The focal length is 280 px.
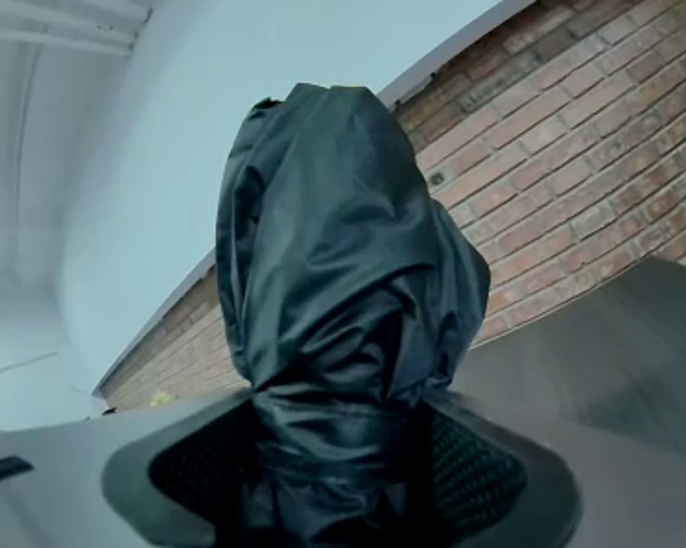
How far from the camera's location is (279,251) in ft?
0.300

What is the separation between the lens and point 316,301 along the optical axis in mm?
88

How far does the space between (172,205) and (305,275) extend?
1.192 metres

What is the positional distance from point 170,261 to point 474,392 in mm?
1205

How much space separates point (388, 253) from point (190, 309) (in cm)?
148.2

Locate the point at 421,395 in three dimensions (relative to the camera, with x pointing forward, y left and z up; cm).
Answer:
(9.4, -2.8, -4.4)

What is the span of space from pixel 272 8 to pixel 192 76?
0.421 meters

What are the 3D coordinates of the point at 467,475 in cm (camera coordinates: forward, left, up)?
(7.2, -3.8, -6.2)

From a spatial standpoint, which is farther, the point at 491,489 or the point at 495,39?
the point at 495,39

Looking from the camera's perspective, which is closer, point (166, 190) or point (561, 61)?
point (561, 61)

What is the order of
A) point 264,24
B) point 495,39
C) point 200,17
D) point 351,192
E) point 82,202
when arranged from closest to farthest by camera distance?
point 351,192, point 495,39, point 264,24, point 200,17, point 82,202

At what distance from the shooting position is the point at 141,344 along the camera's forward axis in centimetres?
174.5

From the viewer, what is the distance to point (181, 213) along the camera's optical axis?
99.5 cm

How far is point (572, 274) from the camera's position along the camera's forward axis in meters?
0.590

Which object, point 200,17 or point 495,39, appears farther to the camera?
point 200,17

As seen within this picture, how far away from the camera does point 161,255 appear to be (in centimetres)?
111.9

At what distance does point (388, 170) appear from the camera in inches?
3.73

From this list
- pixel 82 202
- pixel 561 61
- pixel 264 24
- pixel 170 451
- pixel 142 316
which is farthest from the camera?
pixel 82 202

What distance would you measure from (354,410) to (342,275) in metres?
0.044

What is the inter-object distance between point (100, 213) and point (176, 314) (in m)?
0.891

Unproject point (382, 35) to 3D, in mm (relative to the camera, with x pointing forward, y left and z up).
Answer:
(545, -102, 581)

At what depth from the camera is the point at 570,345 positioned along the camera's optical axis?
462 millimetres

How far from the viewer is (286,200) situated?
3.64 inches
